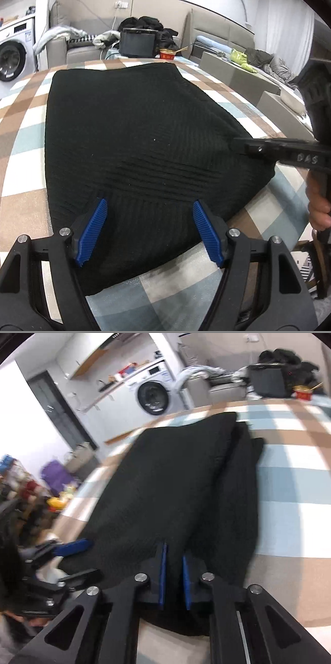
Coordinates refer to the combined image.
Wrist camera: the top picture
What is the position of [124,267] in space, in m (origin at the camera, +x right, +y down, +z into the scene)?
(-0.028, 0.075, 0.094)

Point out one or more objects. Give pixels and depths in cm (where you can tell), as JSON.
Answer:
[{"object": "washer", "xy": [10, 61]}, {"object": "black box", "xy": [138, 42], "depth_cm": 78.5}, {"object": "counter", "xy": [14, 158], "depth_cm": 13.9}, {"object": "red cup", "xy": [167, 54], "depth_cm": 91.8}, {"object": "sofa", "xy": [82, 48], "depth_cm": 109.2}, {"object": "black knit garment", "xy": [133, 143], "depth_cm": 17.3}]

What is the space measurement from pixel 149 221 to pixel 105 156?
79 mm

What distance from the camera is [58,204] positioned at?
0.111m

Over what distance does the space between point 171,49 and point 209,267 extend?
1.589 metres

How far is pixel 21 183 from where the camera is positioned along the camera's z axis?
0.123m

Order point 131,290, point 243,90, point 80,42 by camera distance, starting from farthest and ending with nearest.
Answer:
point 80,42 → point 243,90 → point 131,290

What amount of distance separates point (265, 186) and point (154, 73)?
0.310 meters

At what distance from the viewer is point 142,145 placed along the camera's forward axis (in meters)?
0.173

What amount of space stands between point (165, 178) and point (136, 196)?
0.109 ft

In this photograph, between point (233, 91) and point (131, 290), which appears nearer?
point (131, 290)

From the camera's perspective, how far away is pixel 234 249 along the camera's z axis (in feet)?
0.205

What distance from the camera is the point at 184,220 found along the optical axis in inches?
5.13

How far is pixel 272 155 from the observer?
0.155m

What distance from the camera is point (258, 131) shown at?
0.308 m

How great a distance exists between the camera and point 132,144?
172mm

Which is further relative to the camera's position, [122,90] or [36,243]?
[122,90]

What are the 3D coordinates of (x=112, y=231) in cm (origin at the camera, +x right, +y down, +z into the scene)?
(-4.1, 5.3, 11.3)
